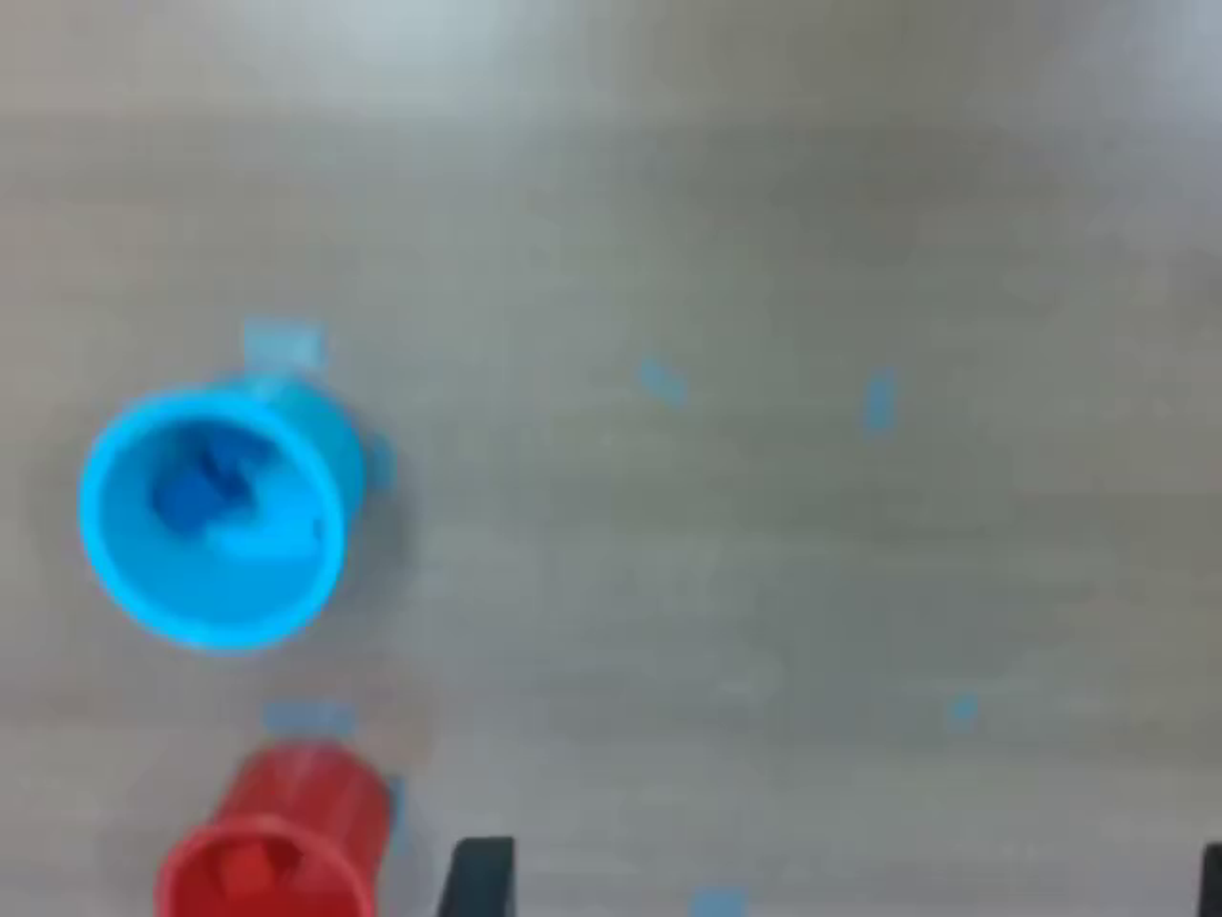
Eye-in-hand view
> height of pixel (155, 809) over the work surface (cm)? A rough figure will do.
0 cm
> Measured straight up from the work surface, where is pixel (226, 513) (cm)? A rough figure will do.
2 cm
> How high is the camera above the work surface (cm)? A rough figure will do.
48 cm
